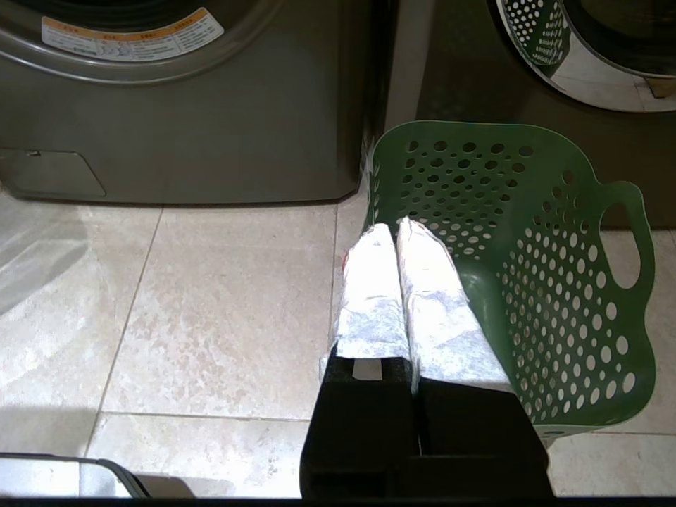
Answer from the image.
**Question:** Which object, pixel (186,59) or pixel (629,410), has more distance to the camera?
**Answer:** pixel (186,59)

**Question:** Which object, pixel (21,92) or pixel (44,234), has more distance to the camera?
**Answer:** pixel (44,234)

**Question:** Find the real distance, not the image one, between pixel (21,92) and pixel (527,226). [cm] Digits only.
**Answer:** 76.0

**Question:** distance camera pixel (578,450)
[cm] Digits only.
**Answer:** 65.5

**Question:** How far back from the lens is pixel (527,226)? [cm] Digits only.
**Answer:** 67.9

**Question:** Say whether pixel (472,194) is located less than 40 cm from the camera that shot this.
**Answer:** No.

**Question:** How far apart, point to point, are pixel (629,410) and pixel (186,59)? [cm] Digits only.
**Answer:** 66.8

